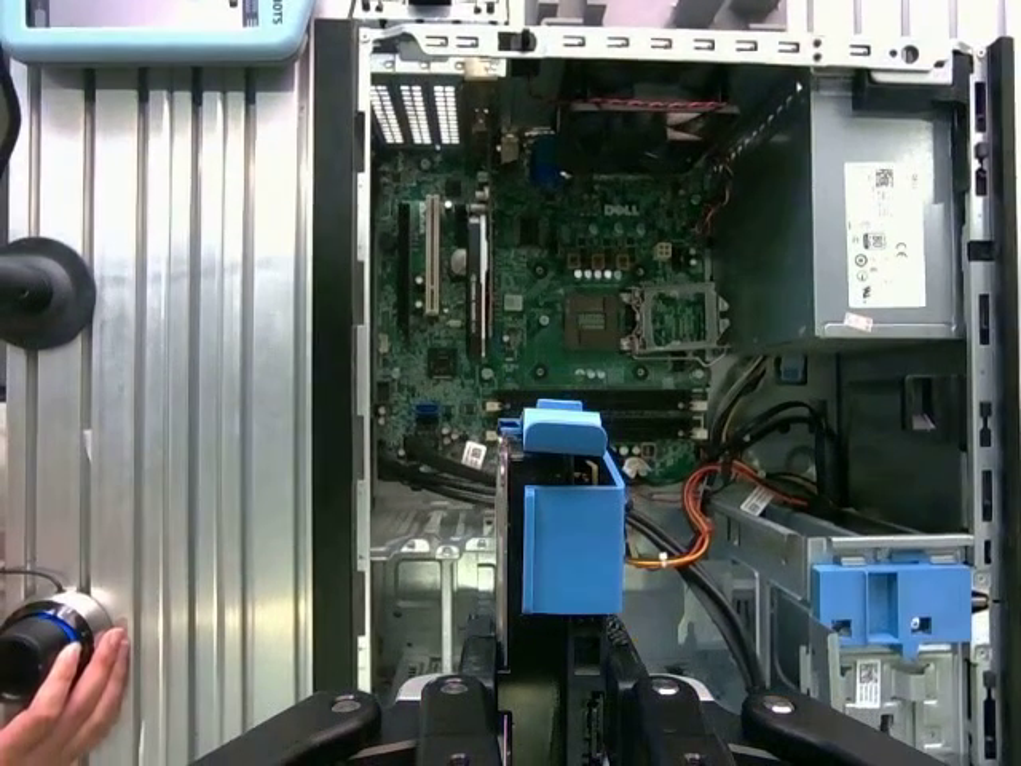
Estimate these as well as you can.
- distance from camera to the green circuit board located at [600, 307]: 47 cm.
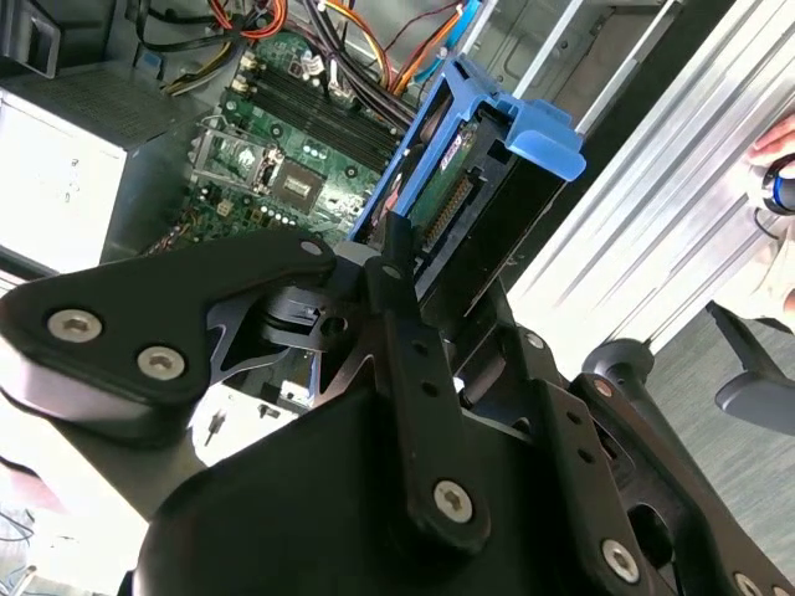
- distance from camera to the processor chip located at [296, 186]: 46 cm.
